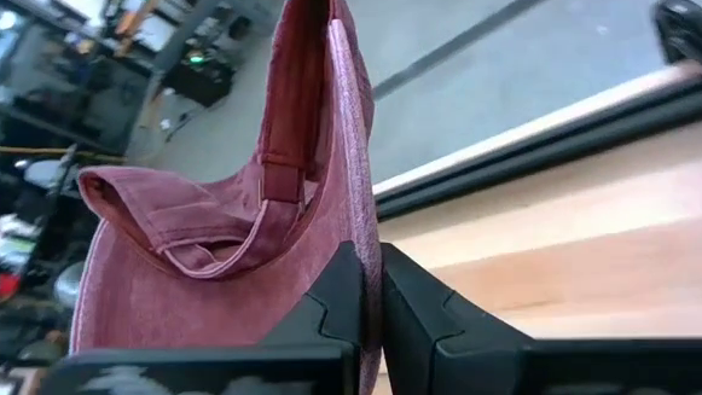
(1) Find the distance between the spot at (486,46) and the spot at (607,12).
A. 0.24 m B. 0.41 m
Solution: B. 0.41 m
(2) In terms of distance from the camera, does the spot at (607,12) exceed the spot at (216,138)?
A. No B. Yes
Solution: A. No
(3) How far is the spot at (410,297) located from the spot at (561,54)?
A. 3.29 m B. 7.23 m C. 1.50 m D. 0.68 m
Solution: C. 1.50 m
